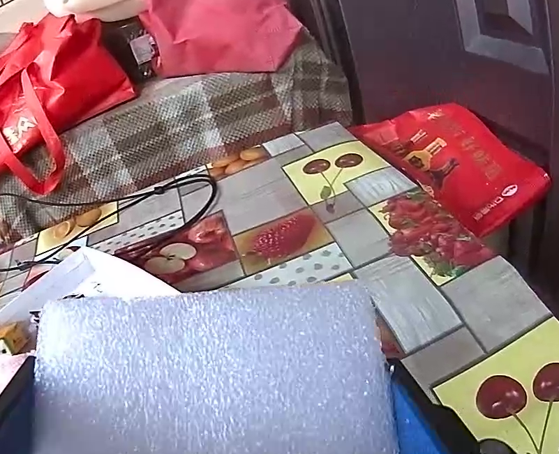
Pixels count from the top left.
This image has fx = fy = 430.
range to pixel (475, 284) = 36 cm
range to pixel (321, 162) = 62 cm
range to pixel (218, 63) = 72 cm
